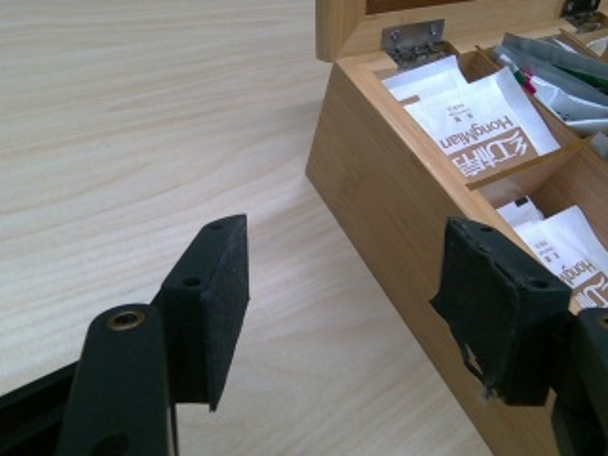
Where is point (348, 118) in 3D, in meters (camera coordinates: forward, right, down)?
(0.182, 0.020, -0.049)

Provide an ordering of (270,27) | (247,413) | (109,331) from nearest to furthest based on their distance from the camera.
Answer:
(109,331)
(247,413)
(270,27)

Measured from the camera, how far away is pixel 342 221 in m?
0.216

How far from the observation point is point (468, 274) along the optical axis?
0.293 feet

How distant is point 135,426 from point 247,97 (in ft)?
0.799

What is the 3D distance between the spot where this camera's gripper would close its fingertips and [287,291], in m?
0.087

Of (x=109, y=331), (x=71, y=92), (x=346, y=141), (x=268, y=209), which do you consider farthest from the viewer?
(x=71, y=92)

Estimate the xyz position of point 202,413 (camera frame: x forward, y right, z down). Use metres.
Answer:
(0.159, -0.039, 0.071)

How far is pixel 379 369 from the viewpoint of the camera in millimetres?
179

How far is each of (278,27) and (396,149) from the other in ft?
0.689

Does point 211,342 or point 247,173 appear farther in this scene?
point 247,173

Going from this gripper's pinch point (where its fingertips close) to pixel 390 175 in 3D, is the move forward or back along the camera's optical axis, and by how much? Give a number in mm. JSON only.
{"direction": "forward", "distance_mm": 56}

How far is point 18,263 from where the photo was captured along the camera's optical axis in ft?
0.588

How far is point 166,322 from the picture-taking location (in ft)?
0.238

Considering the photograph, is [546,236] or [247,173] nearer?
[546,236]

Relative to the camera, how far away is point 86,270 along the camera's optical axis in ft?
0.599

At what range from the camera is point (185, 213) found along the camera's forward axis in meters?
0.208

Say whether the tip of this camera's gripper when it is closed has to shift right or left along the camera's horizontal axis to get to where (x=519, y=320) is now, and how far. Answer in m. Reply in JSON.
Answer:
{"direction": "right", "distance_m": 0.026}

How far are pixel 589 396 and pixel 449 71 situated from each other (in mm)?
169

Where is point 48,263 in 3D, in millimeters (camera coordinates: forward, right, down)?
(182, -113, 15)

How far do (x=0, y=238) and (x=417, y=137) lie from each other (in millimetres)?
185

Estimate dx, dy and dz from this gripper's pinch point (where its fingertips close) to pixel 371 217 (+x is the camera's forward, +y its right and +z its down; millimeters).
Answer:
(79, 19, -11)

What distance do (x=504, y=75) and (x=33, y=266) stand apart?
230mm

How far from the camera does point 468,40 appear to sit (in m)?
0.206

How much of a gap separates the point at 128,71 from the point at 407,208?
203 mm

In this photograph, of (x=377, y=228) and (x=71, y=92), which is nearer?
(x=377, y=228)

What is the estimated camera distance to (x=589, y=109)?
188 mm
